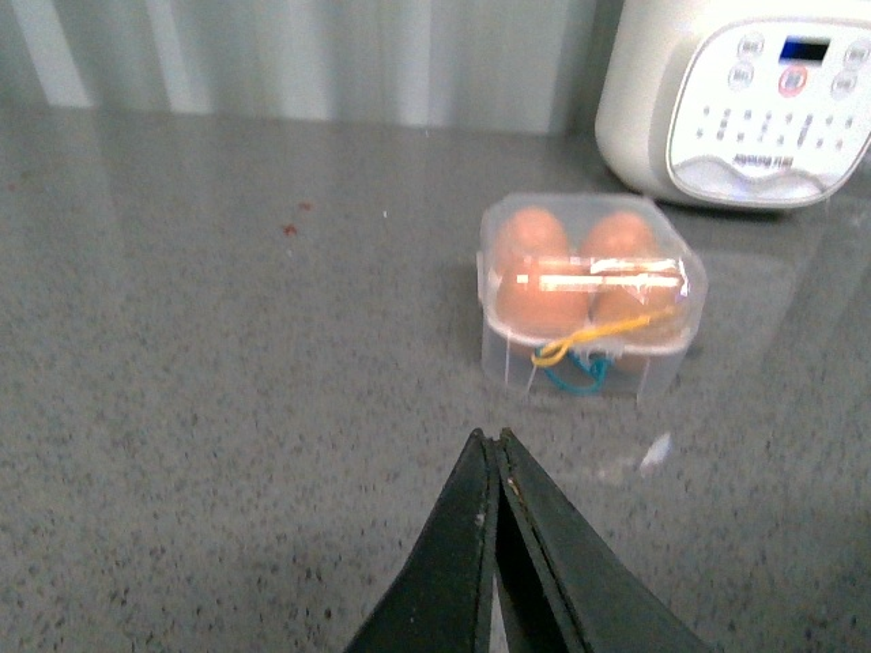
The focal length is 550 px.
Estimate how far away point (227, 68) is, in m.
0.666
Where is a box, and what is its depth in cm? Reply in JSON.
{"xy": [594, 289], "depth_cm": 23.9}
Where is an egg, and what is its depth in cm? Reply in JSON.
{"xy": [534, 231], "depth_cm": 27.6}
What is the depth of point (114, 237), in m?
0.377
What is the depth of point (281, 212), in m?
0.427
